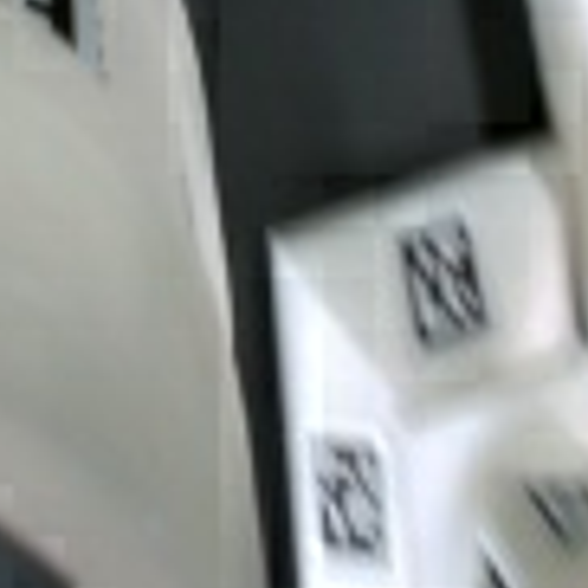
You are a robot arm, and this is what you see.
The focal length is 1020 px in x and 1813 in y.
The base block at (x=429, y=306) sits 293 millimeters from the camera.
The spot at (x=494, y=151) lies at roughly 310 millimeters from the camera.
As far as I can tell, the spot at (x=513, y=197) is 299 millimeters from the camera.
